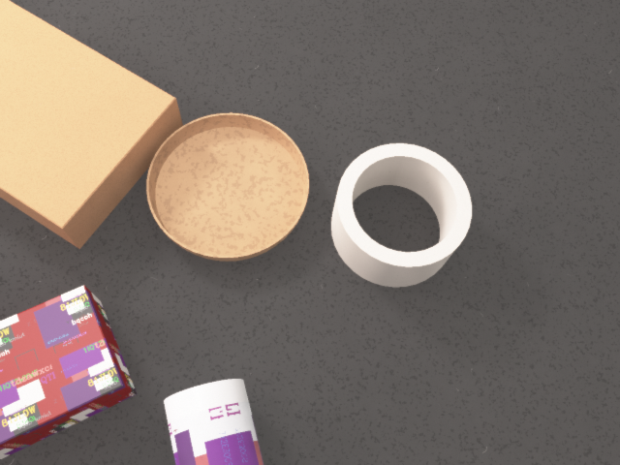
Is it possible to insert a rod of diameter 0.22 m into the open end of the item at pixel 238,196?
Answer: No.
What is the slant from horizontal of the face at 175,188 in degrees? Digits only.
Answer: 0
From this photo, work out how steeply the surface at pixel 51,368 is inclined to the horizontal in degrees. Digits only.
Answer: 0
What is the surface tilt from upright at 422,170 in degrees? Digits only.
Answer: 0
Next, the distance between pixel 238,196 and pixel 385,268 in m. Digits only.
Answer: 0.13
